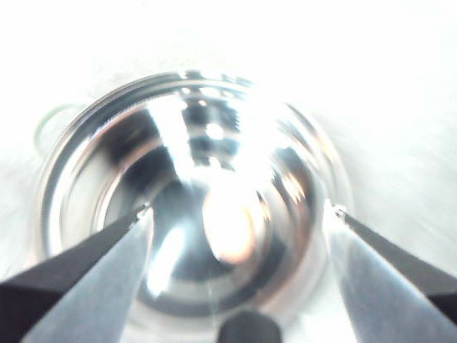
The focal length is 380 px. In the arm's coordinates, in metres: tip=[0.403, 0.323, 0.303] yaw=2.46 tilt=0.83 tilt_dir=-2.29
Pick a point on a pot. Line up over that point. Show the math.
Pot: pixel (59, 176)
Spot straight below the gripper: (229, 286)
Gap right in the picture ≈ -0.133 m
Gap up in the picture ≈ 0.065 m
Picture right, in the arm's axes = (cos(yaw), sin(yaw)) = (cos(2.46), sin(2.46)) = (-0.777, 0.630)
Picture up, in the arm's axes = (-sin(yaw), cos(yaw)) = (-0.630, -0.777)
Move = gap right × picture right + gap up × picture up = -0.133 × (-0.777, 0.630) + 0.065 × (-0.630, -0.777) = (0.062, -0.134) m
Target = tip + move = (0.403, 0.323) + (0.062, -0.134) = (0.465, 0.189) m
Distance to move = √(0.062² + (-0.134)²) = 0.148 m
Already lined up (within 0.02 m)? 0.148 ≥ 0.02, so no
